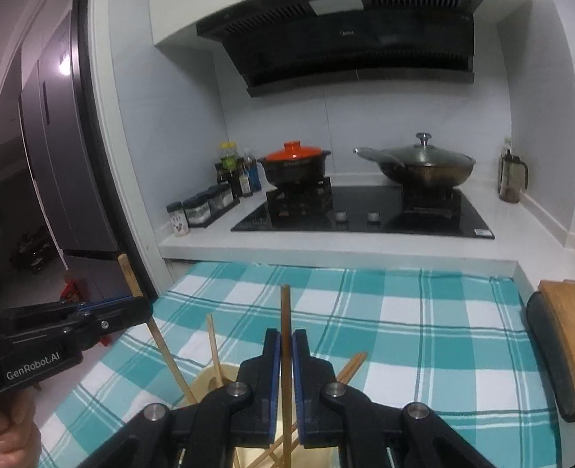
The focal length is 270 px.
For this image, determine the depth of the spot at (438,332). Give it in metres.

Roughly 0.381 m

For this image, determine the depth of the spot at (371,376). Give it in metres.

Roughly 0.336 m

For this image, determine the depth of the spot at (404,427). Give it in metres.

Roughly 0.054 m

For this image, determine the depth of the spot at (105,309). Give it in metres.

Roughly 0.143 m

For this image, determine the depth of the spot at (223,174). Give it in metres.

Roughly 1.083 m

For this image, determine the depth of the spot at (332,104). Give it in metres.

Roughly 0.973 m

